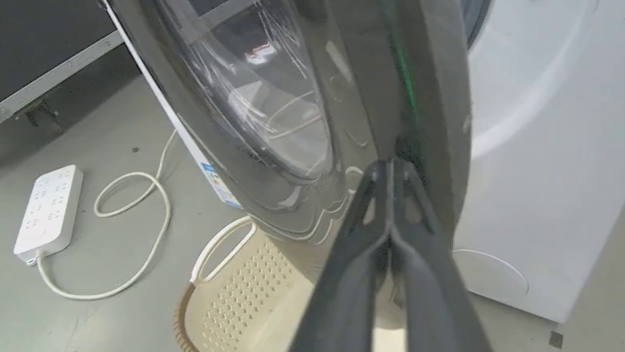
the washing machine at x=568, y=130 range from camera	28.3 centimetres
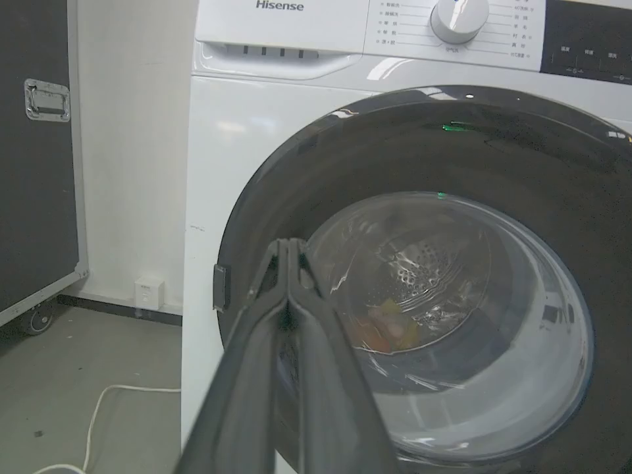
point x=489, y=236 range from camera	43.6 centimetres
